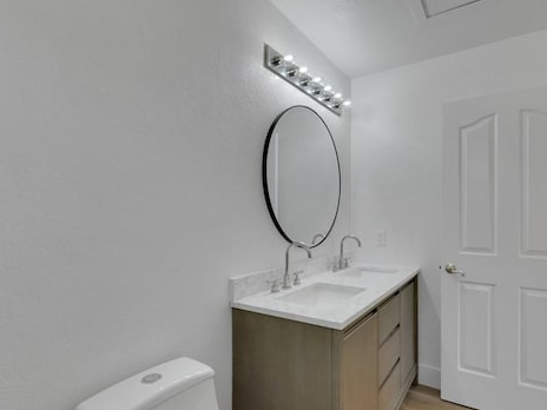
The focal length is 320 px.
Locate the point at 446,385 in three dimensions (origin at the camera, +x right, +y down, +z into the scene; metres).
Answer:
(1.15, 1.20, 1.97)

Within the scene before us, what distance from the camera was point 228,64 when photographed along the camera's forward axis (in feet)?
5.13

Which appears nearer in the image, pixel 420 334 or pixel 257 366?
pixel 257 366

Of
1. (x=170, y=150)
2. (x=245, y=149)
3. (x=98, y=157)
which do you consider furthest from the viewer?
(x=245, y=149)

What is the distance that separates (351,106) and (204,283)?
1.97m

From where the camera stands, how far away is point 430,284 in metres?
2.21

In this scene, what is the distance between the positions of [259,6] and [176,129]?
92 centimetres

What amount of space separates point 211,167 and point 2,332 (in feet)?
2.87

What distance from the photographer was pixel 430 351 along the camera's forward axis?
2192 mm

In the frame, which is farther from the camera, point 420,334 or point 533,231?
point 420,334

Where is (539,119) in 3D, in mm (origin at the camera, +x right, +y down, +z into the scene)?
(1546, -497, 1728)

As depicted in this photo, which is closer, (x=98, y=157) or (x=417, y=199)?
(x=98, y=157)

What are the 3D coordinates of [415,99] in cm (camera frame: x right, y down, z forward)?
(108, -80, 235)

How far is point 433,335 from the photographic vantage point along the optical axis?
86.1 inches

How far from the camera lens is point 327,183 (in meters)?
2.28

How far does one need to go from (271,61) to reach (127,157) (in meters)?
0.99

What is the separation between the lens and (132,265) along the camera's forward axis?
1.18 meters

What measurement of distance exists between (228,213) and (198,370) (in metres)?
0.68

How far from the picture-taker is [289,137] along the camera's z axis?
75.7 inches

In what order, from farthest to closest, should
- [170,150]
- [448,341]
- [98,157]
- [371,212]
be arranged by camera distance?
[371,212] > [448,341] > [170,150] > [98,157]

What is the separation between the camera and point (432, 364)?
2.18 m

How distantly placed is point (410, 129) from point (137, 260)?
207cm

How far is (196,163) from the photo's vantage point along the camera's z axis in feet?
4.64
